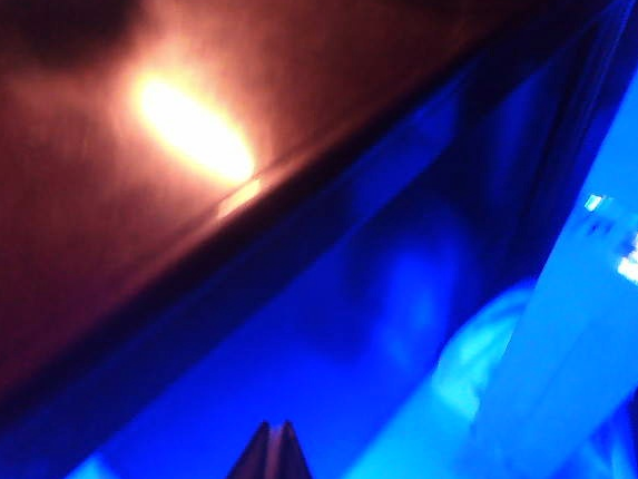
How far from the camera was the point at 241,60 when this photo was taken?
0.29 m

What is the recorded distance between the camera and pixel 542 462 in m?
0.63

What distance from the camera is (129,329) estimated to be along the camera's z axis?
0.609ft

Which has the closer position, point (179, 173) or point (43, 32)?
point (179, 173)

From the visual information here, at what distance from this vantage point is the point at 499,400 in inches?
24.66

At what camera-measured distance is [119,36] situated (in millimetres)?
316

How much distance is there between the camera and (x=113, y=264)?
19.5cm

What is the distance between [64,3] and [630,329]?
49.5 cm

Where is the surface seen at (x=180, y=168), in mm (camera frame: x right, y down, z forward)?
(-62, -32, 229)

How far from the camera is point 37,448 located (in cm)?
17.7

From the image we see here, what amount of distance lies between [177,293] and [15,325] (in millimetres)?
56

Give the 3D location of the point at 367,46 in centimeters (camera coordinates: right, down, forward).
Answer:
(2.8, -11.1, 29.0)

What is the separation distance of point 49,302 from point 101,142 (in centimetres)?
9.2

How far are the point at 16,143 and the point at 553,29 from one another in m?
0.34

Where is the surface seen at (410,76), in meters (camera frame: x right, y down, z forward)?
(0.049, -0.087, 0.269)

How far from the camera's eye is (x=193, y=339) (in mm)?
211

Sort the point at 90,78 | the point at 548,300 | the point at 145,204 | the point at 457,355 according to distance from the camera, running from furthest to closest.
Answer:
the point at 457,355 → the point at 548,300 → the point at 90,78 → the point at 145,204

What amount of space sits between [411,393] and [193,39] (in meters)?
0.70

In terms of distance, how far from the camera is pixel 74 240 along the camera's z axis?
0.20m

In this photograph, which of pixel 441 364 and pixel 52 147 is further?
pixel 441 364

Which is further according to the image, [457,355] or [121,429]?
[457,355]

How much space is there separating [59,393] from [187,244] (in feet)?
0.22

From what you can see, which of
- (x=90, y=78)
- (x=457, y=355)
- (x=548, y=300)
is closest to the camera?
(x=90, y=78)
